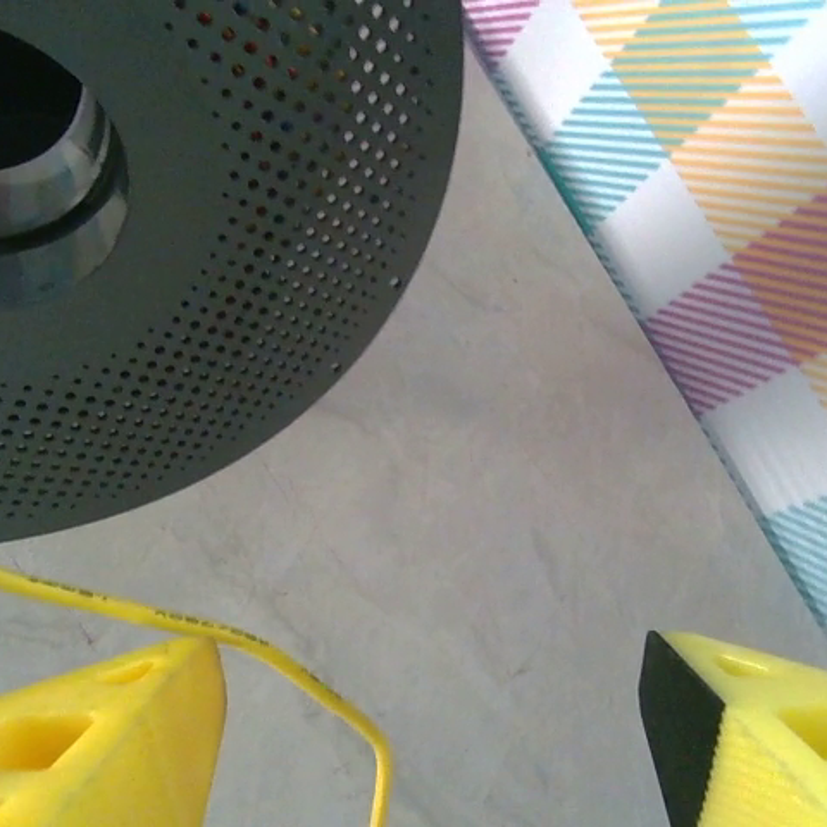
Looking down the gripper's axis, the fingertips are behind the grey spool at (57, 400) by 7.0 centimetres.
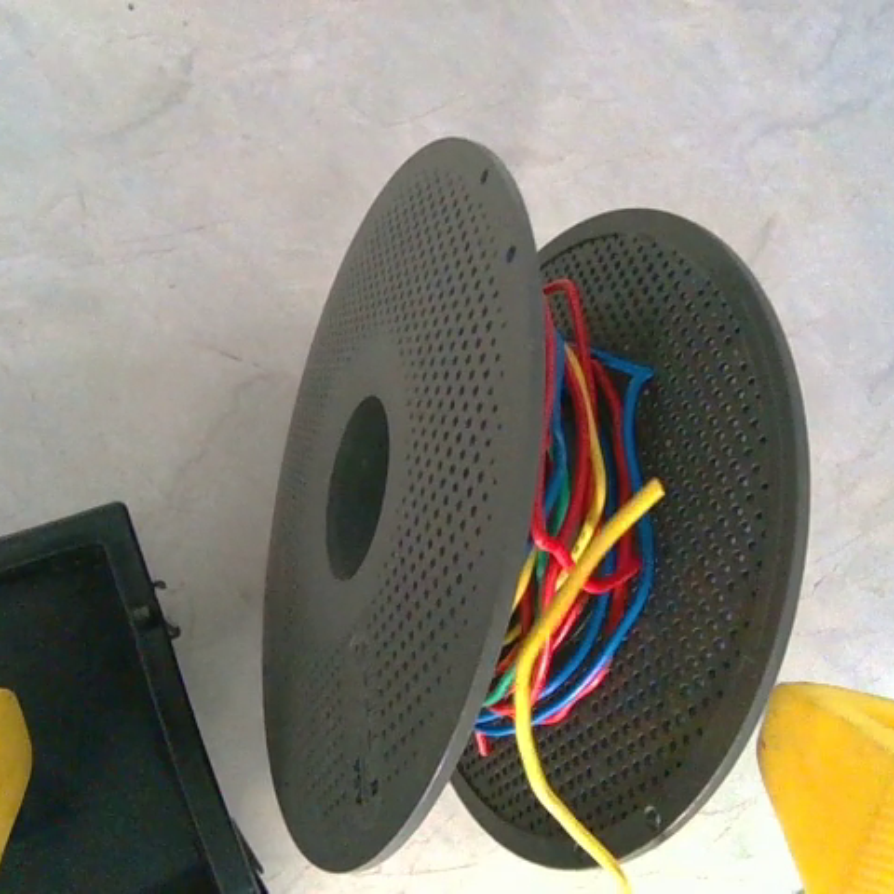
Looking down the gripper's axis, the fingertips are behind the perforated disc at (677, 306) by 11.9 centimetres.
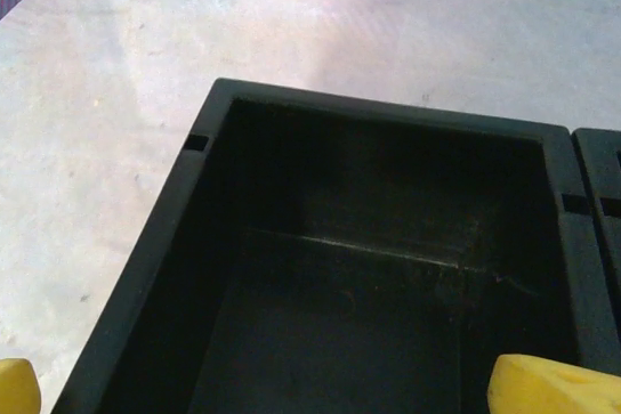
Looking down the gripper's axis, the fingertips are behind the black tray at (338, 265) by 10.3 centimetres.
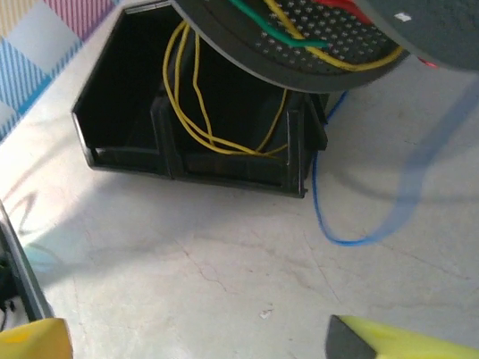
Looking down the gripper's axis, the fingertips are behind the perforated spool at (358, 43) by 10.4 centimetres.
